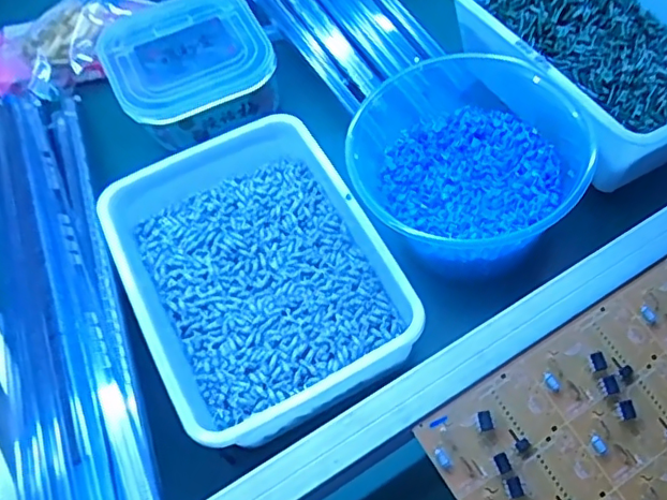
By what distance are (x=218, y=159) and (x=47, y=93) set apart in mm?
177

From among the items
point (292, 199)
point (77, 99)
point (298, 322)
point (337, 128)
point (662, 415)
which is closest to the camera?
point (662, 415)

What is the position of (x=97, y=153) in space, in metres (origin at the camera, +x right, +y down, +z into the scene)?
(-0.172, -0.069, 0.512)

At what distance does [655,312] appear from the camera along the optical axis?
282mm

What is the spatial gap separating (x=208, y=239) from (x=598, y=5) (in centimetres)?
33.1

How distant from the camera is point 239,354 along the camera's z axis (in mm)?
375

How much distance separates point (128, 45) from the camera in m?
0.490

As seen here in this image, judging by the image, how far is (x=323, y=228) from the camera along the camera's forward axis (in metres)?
0.414

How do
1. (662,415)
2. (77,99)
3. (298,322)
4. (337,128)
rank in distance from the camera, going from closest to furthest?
(662,415) < (298,322) < (337,128) < (77,99)

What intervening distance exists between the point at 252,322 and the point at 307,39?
0.242m

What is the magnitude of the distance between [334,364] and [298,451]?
0.279ft

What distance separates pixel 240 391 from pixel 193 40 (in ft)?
0.862

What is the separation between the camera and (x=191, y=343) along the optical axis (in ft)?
1.275

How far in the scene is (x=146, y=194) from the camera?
0.437m

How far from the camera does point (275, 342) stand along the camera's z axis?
0.375m

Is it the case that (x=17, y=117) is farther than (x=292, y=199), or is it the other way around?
(x=17, y=117)

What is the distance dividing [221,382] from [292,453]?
9.9 cm

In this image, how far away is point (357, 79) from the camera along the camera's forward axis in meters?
0.494

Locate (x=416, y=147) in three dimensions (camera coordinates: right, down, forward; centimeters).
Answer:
(5.7, -6.6, 40.4)

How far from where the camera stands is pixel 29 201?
0.439 meters

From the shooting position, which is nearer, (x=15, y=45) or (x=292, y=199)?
(x=292, y=199)

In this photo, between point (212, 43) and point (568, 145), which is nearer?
point (568, 145)

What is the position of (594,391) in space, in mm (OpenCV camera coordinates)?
(127, 69, 271)
